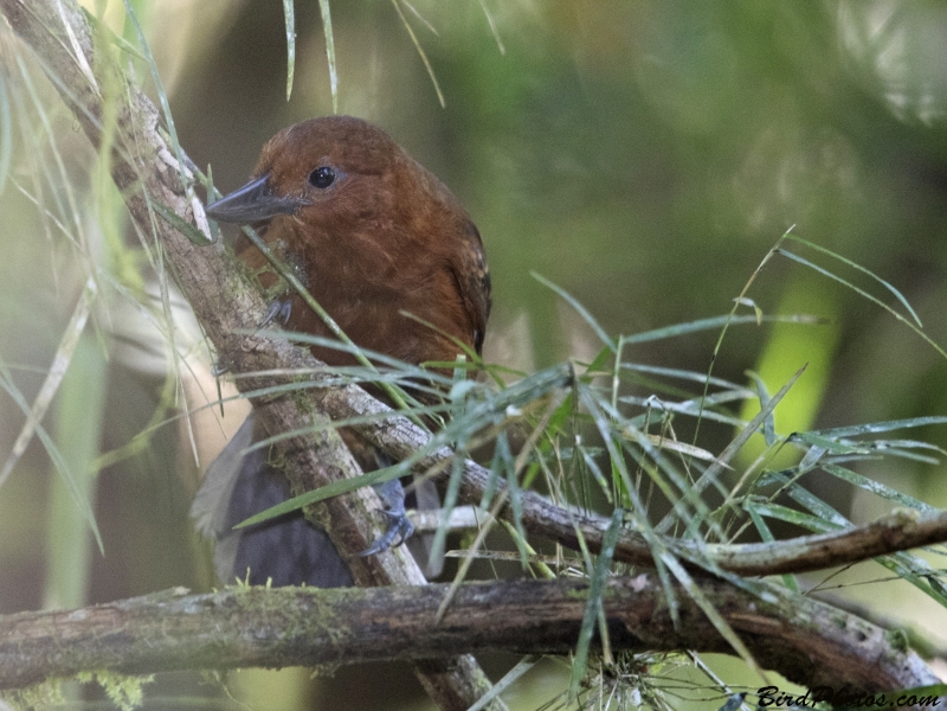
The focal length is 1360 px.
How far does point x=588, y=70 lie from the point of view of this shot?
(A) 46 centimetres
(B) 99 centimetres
A
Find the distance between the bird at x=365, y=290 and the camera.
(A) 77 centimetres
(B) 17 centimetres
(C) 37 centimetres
C
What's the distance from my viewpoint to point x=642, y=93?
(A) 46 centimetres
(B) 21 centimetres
A
